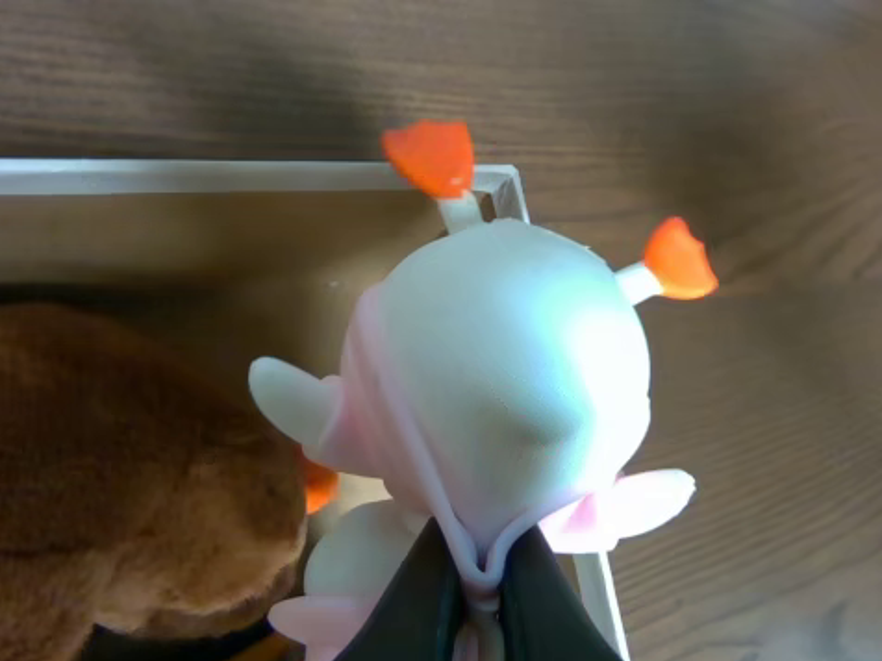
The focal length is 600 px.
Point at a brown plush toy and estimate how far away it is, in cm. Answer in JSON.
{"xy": [89, 498], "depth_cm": 12.9}
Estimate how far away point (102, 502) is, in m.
0.131
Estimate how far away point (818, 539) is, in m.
0.335
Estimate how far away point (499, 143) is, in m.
0.294
